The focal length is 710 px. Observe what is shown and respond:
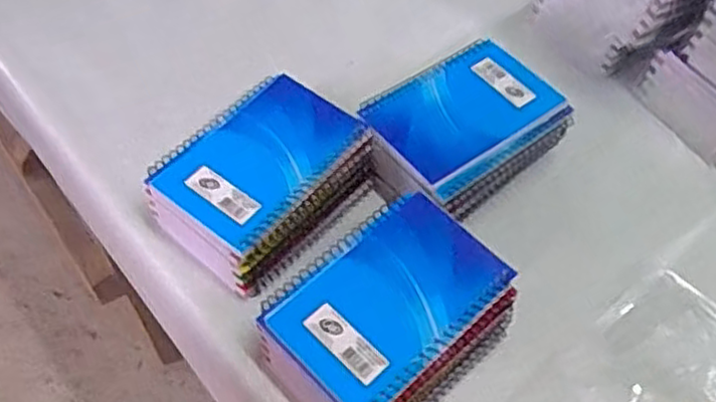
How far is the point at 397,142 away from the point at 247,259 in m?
0.126

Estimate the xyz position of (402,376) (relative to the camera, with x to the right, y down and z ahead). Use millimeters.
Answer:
(24, 94, 390)

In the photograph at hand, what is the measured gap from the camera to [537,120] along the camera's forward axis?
1.633 ft

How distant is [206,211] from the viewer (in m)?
0.441

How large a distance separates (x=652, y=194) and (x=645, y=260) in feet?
0.186

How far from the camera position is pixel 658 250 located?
506mm

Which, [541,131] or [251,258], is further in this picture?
[541,131]

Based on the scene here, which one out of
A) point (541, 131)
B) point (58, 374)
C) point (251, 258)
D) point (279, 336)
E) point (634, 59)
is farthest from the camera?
point (58, 374)

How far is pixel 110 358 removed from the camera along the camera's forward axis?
1.205 metres

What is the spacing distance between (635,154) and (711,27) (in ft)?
0.343

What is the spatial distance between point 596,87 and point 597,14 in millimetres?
60

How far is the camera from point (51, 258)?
1.239 m

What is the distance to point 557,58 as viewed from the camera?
607 millimetres

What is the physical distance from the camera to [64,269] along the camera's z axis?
1228mm

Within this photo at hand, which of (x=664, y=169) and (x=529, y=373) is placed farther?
(x=664, y=169)

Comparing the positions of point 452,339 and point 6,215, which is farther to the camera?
point 6,215

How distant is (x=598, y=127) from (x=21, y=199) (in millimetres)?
1060

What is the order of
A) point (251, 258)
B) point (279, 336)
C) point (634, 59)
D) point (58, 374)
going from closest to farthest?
point (279, 336) < point (251, 258) < point (634, 59) < point (58, 374)

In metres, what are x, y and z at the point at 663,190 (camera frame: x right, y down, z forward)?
(0.223, -0.008, 0.532)

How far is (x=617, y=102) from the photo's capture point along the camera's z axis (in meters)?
0.579

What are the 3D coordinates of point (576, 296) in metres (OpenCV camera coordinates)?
(0.150, 0.065, 0.499)

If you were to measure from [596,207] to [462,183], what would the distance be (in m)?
0.123

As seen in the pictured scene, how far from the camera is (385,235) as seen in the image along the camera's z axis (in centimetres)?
43.6
